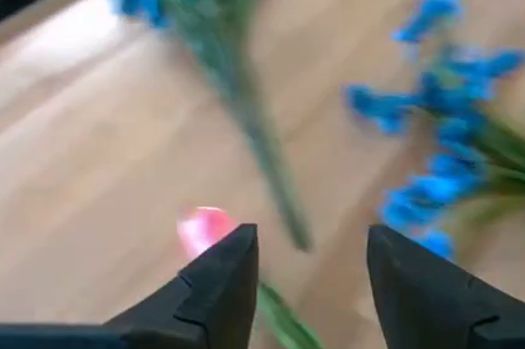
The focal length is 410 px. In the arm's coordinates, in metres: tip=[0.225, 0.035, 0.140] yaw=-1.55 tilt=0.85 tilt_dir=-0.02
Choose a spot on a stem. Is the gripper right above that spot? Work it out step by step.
Stem: at (297, 335)
Where the gripper would land: (285, 330)
Gap right in the image ≈ 0.007 m
Gap up in the image ≈ -0.003 m
Image right, in the arm's axes = (cos(yaw), sin(yaw)) = (cos(-1.55), sin(-1.55)) = (0.021, -1.000)
Image up, in the arm's axes = (-sin(yaw), cos(yaw)) = (1.000, 0.021)
Move = gap right * image right + gap up * image up = 0.007 * (0.021, -1.000) + (-0.003) * (1.000, 0.021) = (-0.003, -0.007) m
Goal = tip + move = (0.225, 0.035) + (-0.003, -0.007) = (0.222, 0.028) m
Distance to move = sqrt((-0.003)^2 + (-0.007)^2) = 0.008 m
Lined up (within 0.02 m)? 0.008 < 0.02, so yes
